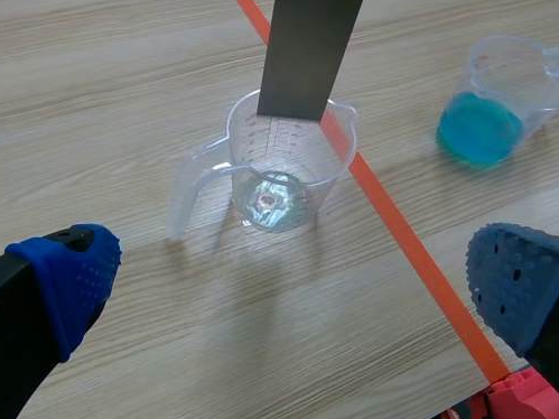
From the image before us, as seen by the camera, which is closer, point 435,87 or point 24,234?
point 24,234

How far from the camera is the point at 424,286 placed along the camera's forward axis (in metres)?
0.361

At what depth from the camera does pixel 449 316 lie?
13.78 inches

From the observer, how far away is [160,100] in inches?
16.95

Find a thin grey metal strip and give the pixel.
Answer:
(314, 27)

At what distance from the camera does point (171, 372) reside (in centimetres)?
29.9

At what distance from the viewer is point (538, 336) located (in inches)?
3.55

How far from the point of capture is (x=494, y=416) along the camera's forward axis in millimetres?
309

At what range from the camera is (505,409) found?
300 mm

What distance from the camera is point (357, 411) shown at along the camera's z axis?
30.2 cm

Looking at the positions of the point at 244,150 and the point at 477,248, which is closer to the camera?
the point at 477,248

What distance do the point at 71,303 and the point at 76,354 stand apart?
0.786ft

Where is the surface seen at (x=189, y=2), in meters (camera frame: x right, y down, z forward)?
(-0.106, -0.243, 0.519)

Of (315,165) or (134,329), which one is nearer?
(134,329)

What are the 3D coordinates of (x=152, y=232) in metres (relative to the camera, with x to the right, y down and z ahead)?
(-0.103, 0.019, 0.353)

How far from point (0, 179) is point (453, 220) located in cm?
39.4

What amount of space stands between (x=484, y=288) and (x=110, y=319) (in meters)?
0.274

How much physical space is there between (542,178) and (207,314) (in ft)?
1.152
